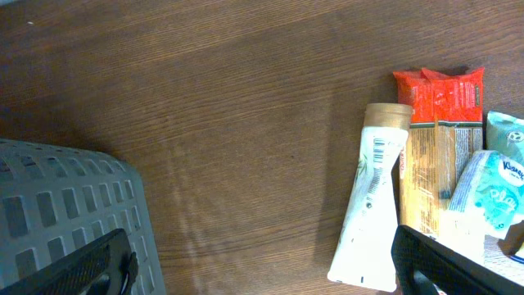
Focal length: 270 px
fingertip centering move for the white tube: 5 in right; 7 in down
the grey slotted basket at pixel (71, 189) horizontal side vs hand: Left
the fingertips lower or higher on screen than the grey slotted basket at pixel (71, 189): Lower
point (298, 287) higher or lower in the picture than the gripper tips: Lower
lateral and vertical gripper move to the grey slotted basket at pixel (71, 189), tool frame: 6 in left; 2 in down
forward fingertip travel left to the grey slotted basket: 4 in
